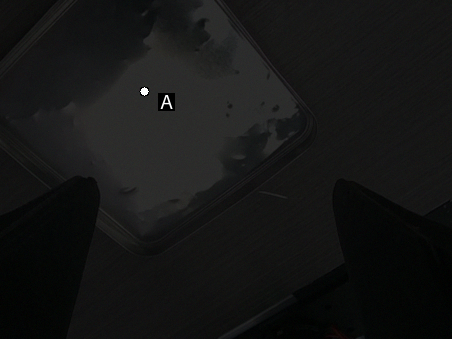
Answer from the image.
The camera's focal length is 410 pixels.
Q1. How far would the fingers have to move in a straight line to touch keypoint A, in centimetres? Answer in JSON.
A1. {"value_cm": 15.6}

